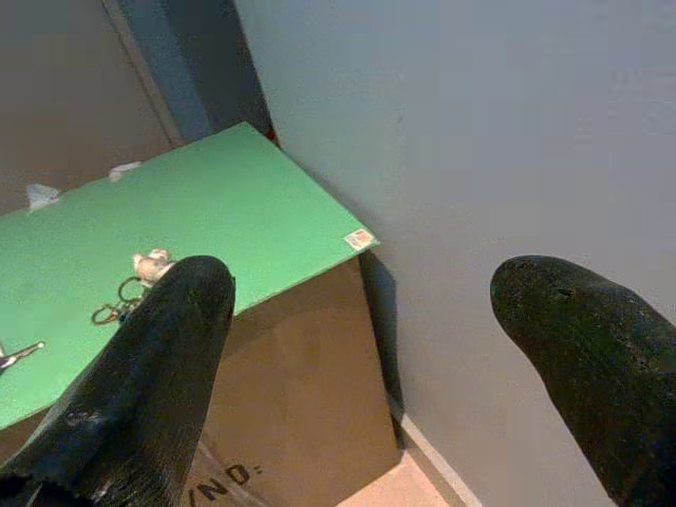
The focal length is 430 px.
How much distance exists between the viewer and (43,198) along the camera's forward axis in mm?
721

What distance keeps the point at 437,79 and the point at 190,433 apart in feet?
0.90

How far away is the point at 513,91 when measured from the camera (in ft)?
0.77

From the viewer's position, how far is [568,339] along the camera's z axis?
0.08m

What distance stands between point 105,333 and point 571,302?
425 millimetres

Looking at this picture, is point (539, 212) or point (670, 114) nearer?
point (670, 114)

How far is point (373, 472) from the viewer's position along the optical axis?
0.75 meters

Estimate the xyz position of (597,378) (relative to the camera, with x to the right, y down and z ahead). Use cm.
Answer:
(4.3, 2.1, 7.0)

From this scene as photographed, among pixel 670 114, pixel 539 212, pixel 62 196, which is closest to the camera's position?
pixel 670 114

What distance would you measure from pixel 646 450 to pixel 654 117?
0.17 meters

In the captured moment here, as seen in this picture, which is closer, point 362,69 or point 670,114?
point 670,114

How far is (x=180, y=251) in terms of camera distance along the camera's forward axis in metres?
0.48

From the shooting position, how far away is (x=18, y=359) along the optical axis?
0.41 metres

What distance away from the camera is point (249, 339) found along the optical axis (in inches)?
16.75

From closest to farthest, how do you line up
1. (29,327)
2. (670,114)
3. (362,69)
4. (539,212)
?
1. (670,114)
2. (539,212)
3. (362,69)
4. (29,327)

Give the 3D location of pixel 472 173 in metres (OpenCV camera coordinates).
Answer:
(0.094, -0.053, 0.299)

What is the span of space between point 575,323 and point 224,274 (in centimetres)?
7.2

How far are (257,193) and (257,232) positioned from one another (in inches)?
3.56

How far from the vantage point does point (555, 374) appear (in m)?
0.08

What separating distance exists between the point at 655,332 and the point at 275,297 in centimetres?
36.1

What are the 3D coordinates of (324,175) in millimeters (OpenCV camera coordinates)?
(-17, -93, 542)

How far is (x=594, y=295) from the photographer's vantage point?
75mm

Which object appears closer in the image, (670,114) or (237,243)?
(670,114)
